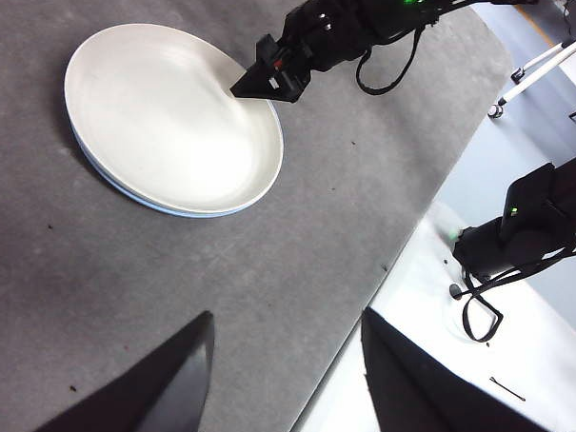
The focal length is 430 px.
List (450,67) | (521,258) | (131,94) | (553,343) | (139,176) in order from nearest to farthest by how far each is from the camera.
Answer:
(139,176)
(131,94)
(521,258)
(553,343)
(450,67)

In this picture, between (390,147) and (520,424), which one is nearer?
(520,424)

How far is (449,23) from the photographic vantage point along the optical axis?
77.7cm

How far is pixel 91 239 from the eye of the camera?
346mm

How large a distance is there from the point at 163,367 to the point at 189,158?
1.125ft

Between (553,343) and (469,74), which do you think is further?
(469,74)

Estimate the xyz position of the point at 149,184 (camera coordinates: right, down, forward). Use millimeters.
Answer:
(-121, -28, 379)

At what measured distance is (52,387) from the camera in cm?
29.6

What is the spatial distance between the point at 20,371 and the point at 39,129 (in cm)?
19.1

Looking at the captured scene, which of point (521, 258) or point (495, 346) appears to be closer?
point (521, 258)

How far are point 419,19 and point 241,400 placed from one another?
34.4 cm

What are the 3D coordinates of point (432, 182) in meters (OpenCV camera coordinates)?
(0.194, -0.045, 0.580)

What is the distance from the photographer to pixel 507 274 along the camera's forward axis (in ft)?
1.675

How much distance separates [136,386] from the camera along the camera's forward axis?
0.082 meters

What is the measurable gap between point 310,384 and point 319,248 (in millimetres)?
134

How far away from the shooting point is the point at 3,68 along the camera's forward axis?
366 millimetres

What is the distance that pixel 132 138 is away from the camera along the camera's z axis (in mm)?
390

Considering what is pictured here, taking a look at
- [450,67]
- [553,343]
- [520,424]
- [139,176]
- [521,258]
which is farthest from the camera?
[450,67]

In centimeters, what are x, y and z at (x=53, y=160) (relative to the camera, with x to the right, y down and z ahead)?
(-19.1, -4.6, 35.6)

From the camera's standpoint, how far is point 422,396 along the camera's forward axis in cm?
7.8

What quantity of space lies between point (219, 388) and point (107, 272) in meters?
0.129

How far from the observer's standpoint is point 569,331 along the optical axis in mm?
591

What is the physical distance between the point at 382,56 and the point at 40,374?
57.3 centimetres
